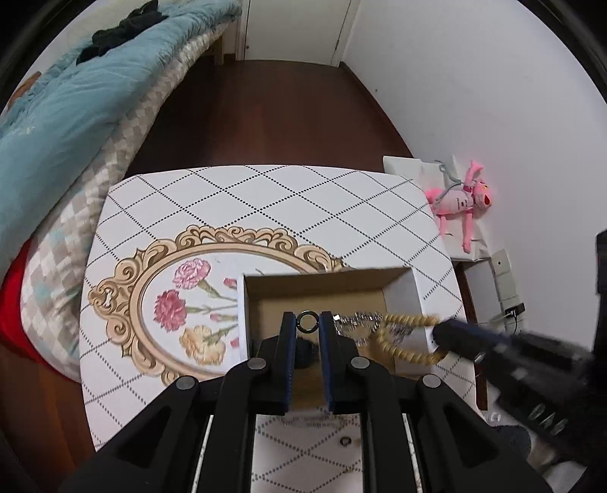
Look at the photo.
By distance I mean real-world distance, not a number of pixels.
How far does the spot at <250, 266> sit from the spot at <375, 162>? about 1.036 metres
Along the viewing direction, how far away is the spot at <182, 365>? about 0.211 metres
What's the as-the-crow-flies distance from the spot at <170, 137> to the spot at <118, 357>? about 1.104 metres
What distance is there between the spot at <151, 308> and the spot at <182, 365>? about 0.077 metres
